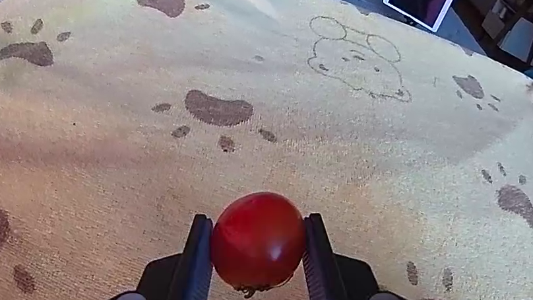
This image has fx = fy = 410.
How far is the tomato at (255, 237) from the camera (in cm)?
12.0
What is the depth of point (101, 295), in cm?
15.3
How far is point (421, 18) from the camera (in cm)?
137.2
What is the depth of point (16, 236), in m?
0.157
